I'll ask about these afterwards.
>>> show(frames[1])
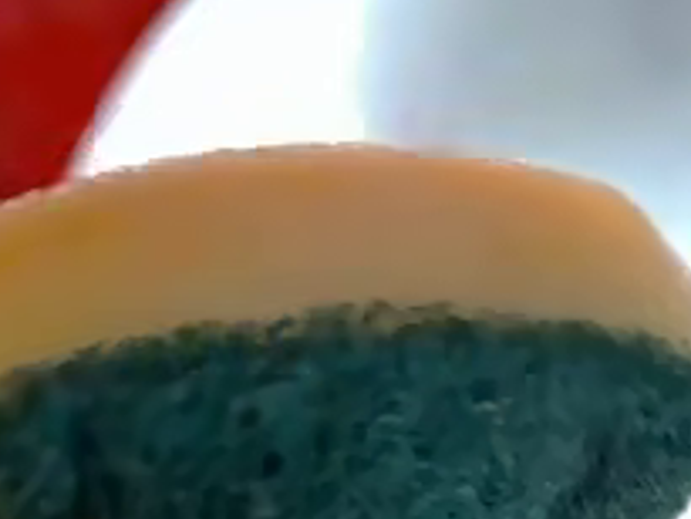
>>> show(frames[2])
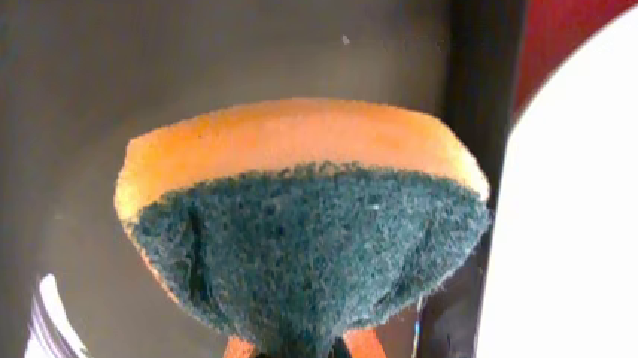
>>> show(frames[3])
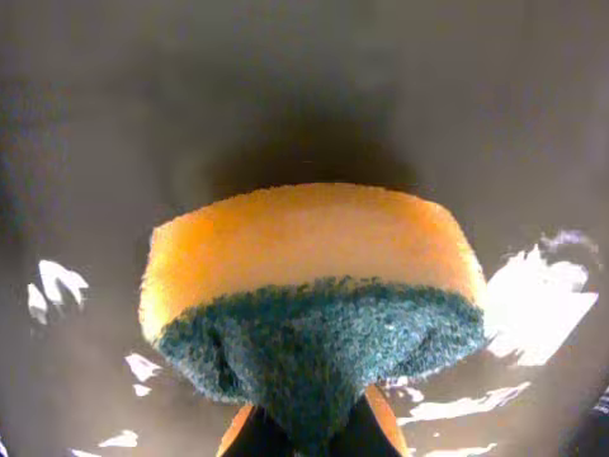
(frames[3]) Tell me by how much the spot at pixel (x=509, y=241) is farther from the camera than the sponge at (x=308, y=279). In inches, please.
That's about 1.3 in.
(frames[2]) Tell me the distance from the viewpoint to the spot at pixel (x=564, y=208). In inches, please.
The depth is 7.1 in.
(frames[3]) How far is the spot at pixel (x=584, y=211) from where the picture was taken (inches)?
3.4 in or so.
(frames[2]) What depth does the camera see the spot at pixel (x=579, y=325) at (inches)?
Depth: 7.6 in.
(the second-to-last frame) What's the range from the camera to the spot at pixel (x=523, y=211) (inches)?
The camera is 7.0 in from the spot at pixel (x=523, y=211).
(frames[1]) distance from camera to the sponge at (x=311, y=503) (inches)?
Maybe 2.8 in.
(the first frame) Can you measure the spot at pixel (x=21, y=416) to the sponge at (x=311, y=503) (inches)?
0.8 in or so.
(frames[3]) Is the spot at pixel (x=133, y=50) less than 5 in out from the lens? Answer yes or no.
yes
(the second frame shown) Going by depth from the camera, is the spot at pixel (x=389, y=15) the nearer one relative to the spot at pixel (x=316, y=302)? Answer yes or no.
no
